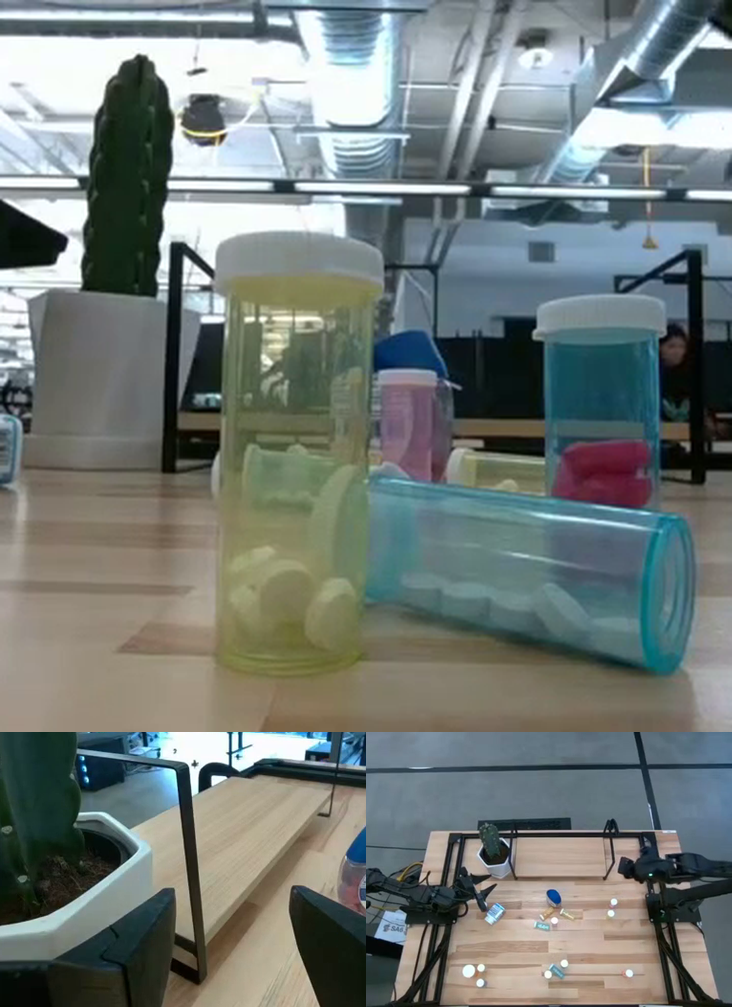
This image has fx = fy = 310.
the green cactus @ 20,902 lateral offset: left: 4.1 in
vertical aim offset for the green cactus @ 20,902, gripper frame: down: 0.9 in
